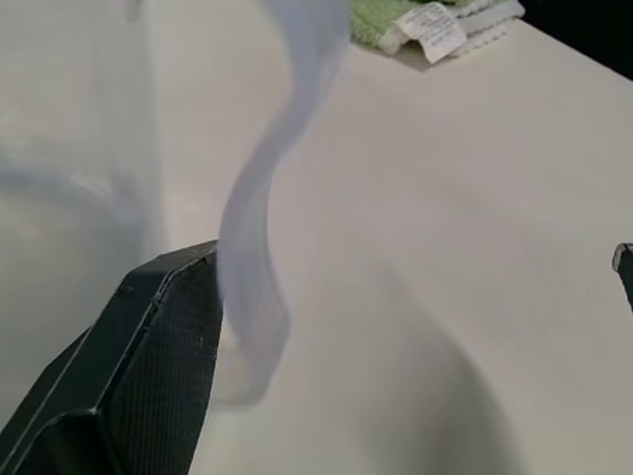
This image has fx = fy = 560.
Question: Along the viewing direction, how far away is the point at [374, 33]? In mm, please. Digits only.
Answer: 270

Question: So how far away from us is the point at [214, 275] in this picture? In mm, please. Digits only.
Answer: 90

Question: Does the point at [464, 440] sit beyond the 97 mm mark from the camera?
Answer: yep

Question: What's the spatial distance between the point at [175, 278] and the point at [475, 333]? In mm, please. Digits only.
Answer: 94

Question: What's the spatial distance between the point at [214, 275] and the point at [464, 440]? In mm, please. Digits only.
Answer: 72

